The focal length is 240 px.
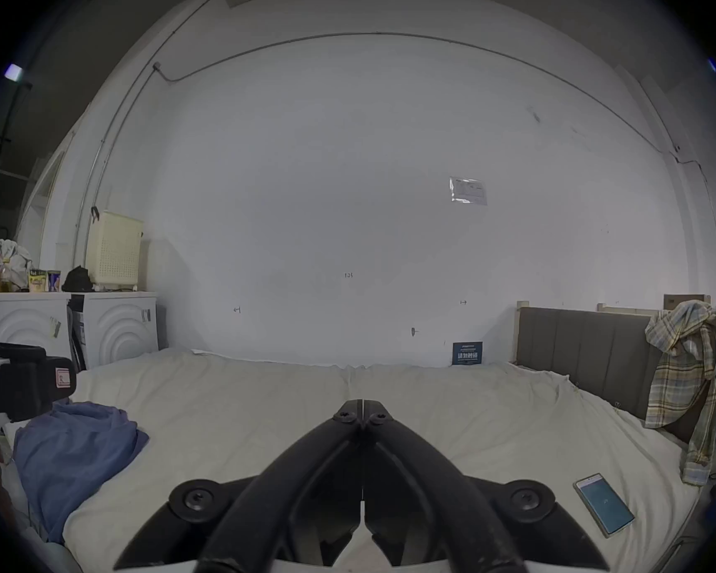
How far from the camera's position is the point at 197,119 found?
1.353m

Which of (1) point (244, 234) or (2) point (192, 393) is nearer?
(2) point (192, 393)

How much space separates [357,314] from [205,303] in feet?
3.081

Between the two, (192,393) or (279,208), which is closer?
(192,393)

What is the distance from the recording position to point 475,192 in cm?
119.9

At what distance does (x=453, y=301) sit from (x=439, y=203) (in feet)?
1.777

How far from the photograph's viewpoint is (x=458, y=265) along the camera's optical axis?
1187 millimetres

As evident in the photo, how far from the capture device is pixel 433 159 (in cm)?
121.7

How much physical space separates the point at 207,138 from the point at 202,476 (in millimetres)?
1996

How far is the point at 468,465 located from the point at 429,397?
359 millimetres

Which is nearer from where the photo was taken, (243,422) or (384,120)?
(243,422)

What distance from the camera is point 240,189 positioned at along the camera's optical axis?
1283 millimetres

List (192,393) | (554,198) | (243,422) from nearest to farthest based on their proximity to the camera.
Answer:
1. (243,422)
2. (192,393)
3. (554,198)

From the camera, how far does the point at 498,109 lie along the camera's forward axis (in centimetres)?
119.9

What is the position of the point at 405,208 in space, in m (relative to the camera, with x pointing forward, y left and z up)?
(1.215, -0.254, 0.421)

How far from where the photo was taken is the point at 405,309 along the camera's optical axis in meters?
1.190

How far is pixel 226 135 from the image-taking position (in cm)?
131.8

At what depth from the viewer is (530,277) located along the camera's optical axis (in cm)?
115.4

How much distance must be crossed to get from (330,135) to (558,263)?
162.6cm

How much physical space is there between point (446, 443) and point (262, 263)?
119.7cm

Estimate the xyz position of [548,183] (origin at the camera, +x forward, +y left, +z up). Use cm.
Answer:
(117.0, -129.0, 72.1)

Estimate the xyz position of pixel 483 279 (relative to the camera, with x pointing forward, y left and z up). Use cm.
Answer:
(117.4, -68.5, 4.6)

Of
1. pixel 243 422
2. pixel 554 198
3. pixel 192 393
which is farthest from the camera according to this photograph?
pixel 554 198
